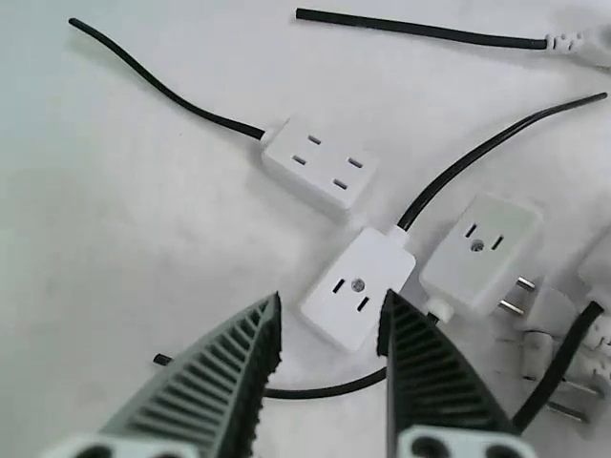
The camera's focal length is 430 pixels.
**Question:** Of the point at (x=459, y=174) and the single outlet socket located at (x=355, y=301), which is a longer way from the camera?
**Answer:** The point at (x=459, y=174).

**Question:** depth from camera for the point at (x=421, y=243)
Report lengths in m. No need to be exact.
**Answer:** ~0.18 meters.

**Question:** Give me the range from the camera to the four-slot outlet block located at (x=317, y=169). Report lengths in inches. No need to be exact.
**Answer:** ~7 inches.

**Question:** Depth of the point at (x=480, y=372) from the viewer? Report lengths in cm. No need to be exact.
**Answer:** ~16 centimeters.

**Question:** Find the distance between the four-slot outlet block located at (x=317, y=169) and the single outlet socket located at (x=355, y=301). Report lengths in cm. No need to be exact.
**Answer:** ~5 centimeters.

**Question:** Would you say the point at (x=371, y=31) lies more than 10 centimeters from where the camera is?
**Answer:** Yes.

